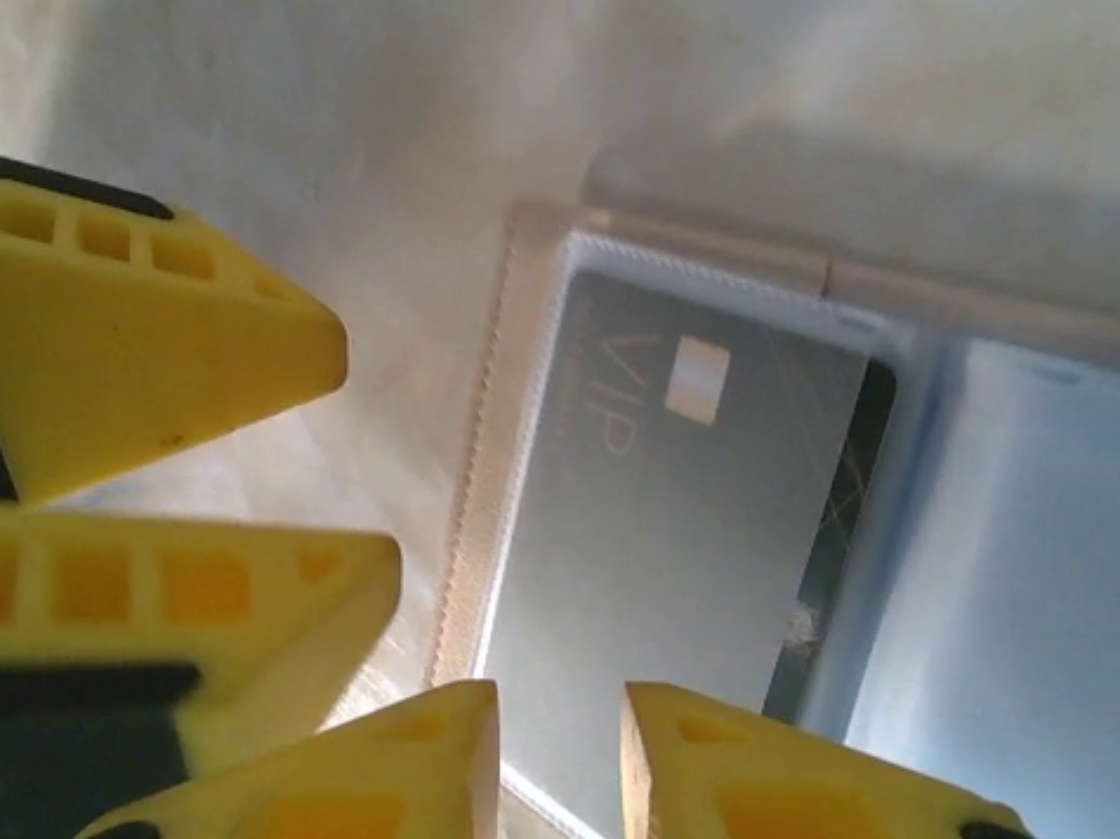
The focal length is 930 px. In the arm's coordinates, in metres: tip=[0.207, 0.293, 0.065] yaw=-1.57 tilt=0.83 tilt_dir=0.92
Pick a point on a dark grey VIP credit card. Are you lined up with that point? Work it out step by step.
Dark grey VIP credit card: pixel (699, 510)
Going straight down, the gripper lands at: (780, 634)
Error right in the picture ≈ -0.013 m
Error up in the picture ≈ 0.016 m
Picture right, in the arm's axes = (cos(yaw), sin(yaw)) = (cos(-1.57), sin(-1.57)) = (0.001, -1.000)
Picture up, in the arm's axes = (-sin(yaw), cos(yaw)) = (1.000, 0.001)
Move = error right × picture right + error up × picture up = -0.013 × (0.001, -1.000) + 0.016 × (1.000, 0.001) = (0.016, 0.013) m
New position = tip + move = (0.207, 0.293) + (0.016, 0.013) = (0.223, 0.306) m
Length of the move = √(0.016² + 0.013²) = 0.021 m
Lined up (within 0.02 m)? 0.021 ≥ 0.02, so no
